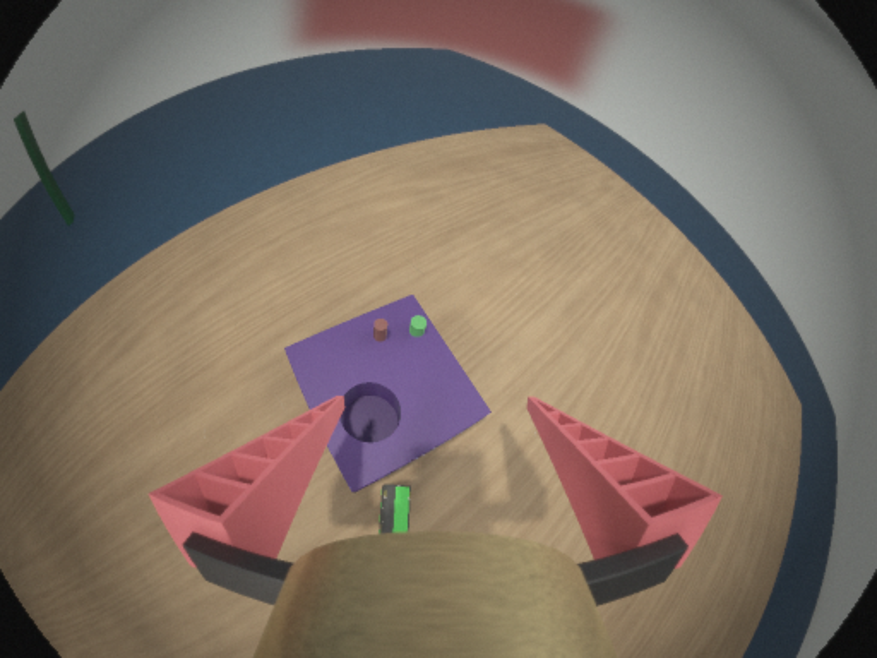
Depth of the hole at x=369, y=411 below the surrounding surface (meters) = 0.029
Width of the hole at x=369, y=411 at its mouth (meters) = 0.040
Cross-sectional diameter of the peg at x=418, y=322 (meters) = 0.011
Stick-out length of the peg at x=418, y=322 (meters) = 0.011
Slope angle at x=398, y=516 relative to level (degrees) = 1
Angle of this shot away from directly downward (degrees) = 32
